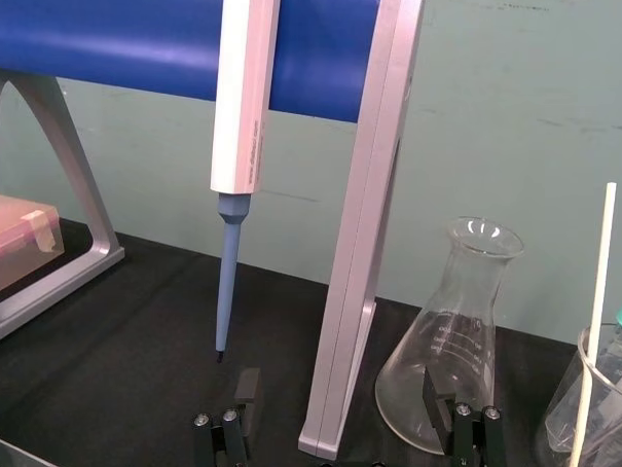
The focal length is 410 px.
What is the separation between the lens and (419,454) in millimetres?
270

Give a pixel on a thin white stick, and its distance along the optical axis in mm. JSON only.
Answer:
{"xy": [597, 315], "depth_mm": 239}

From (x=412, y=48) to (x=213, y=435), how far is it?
19.4cm

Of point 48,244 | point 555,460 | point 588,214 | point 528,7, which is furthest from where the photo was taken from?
point 588,214

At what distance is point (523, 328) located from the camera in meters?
0.657

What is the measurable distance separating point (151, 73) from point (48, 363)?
236mm

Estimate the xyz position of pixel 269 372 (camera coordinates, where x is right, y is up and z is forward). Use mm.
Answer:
(-33, -112, 325)

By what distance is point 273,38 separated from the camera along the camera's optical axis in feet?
0.683

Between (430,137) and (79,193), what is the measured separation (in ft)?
1.474

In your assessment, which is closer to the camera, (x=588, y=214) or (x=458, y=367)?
(x=458, y=367)

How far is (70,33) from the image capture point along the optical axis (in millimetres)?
251

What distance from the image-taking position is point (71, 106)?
0.782 meters

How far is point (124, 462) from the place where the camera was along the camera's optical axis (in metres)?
0.252

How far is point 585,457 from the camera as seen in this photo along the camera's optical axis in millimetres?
230

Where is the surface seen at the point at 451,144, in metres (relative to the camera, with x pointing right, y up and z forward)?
(0.202, 0.127, 0.576)

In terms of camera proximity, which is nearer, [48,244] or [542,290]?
[48,244]

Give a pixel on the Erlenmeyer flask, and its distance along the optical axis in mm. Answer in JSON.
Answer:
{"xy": [460, 340], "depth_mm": 233}

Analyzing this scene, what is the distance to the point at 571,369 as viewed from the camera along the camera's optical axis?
0.832 ft

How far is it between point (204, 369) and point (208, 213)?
50.6 cm
